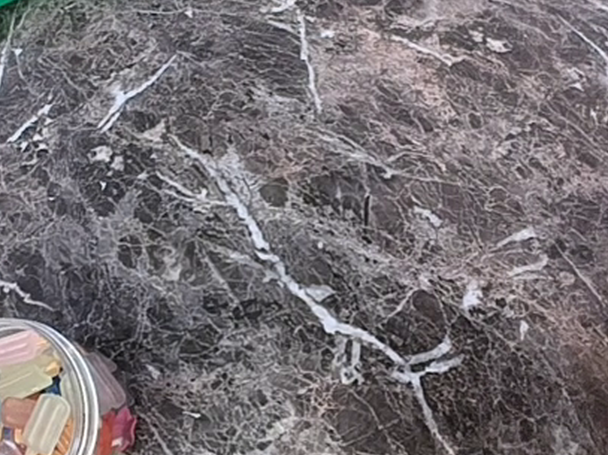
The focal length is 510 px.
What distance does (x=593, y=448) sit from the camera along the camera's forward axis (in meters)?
0.206

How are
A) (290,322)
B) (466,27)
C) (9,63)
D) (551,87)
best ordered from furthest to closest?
(9,63) → (466,27) → (551,87) → (290,322)

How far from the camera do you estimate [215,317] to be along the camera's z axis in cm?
24.6

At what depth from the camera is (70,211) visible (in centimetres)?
27.7

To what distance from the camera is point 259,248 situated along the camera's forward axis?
0.259 m

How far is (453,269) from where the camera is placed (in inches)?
9.70

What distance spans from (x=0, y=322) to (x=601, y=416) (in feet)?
0.938

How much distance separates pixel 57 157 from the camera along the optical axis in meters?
0.293

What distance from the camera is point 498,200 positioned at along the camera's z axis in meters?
0.258

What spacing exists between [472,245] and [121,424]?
0.190m

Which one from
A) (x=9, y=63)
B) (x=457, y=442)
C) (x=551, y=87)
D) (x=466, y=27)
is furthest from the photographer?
(x=9, y=63)

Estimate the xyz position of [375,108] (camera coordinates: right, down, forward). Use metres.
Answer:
(0.042, -0.068, 0.286)

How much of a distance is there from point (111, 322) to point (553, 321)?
22.4cm

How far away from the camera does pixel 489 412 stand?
218mm

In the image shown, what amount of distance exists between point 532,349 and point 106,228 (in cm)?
23.3

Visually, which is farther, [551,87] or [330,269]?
[551,87]

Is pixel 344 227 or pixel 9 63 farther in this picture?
pixel 9 63

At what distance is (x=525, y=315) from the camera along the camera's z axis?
0.234 m

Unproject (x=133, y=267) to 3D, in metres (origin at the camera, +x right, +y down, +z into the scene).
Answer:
(-0.090, 0.021, 0.260)

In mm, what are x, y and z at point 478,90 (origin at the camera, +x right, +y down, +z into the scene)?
(105, -80, 286)

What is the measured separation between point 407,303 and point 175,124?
168 mm

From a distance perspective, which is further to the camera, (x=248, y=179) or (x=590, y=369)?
(x=248, y=179)

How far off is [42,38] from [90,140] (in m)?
0.124
